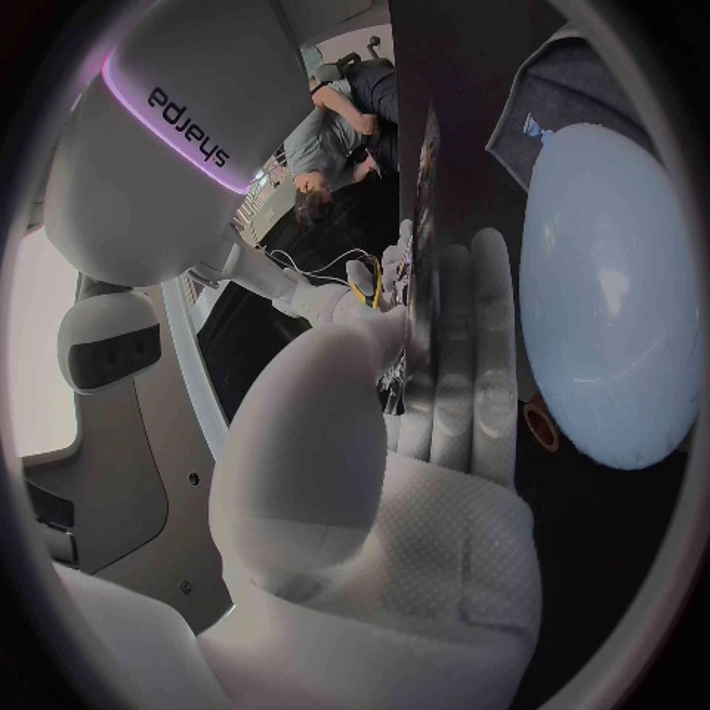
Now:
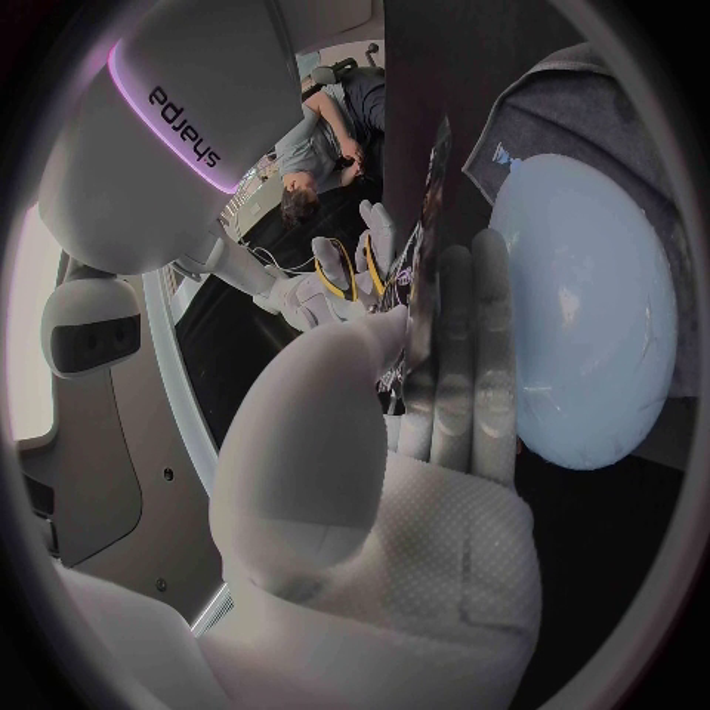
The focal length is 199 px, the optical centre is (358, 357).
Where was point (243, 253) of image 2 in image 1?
[260, 257]
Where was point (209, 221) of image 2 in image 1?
[221, 225]
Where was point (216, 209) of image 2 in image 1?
[228, 211]
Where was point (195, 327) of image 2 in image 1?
[217, 334]
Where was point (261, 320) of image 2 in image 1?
[282, 324]
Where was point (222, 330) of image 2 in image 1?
[243, 335]
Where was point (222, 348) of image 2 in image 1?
[244, 353]
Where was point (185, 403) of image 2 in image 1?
[209, 408]
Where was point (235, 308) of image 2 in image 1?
[256, 313]
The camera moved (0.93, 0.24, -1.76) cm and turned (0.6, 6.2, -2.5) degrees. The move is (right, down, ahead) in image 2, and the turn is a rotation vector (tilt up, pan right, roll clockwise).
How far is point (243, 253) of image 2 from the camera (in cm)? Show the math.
Match in image 1: (260, 257)
Lens distortion: too large to triangulate
Depth by eye ≈ 41.2 cm
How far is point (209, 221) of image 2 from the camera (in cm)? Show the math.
Match in image 1: (221, 225)
Lens distortion: too large to triangulate
Depth by eye ≈ 23.5 cm
